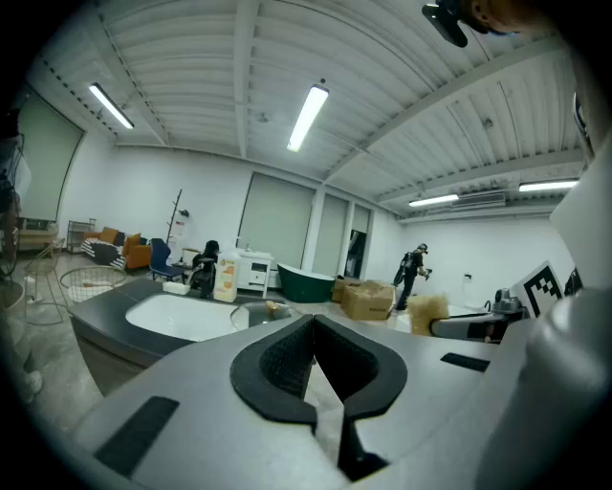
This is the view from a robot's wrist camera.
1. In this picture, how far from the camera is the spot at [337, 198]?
3.95 m
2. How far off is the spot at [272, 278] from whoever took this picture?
3.14 m
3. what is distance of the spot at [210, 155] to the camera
2.61 m
